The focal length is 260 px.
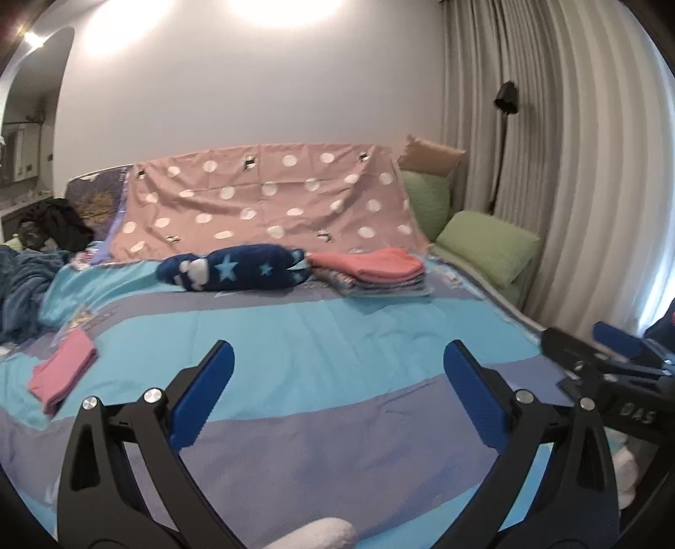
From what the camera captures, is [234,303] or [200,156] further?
[200,156]

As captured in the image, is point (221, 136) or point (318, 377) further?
point (221, 136)

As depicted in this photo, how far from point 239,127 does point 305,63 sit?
1.793ft

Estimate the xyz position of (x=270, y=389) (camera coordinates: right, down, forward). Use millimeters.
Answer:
(-88, 158, 305)

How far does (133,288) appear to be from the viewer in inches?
23.60

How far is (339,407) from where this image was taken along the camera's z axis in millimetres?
285

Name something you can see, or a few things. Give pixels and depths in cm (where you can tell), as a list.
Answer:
- pink folded cloth (63, 371)
- blue blanket (20, 291)
- bed (320, 351): 38.7 cm

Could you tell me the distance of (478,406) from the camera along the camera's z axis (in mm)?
72

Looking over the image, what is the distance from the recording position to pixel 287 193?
3.889ft

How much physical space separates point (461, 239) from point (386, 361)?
3.406 feet

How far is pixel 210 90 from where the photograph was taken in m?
1.07

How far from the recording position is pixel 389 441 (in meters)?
0.24

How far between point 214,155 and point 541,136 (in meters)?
1.63

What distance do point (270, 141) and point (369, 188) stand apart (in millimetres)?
593

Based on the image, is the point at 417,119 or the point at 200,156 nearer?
the point at 200,156

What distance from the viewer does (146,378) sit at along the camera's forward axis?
0.899 ft

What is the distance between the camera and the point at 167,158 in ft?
3.50

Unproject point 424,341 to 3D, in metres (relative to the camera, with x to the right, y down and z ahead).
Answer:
(0.152, 0.130, 0.431)
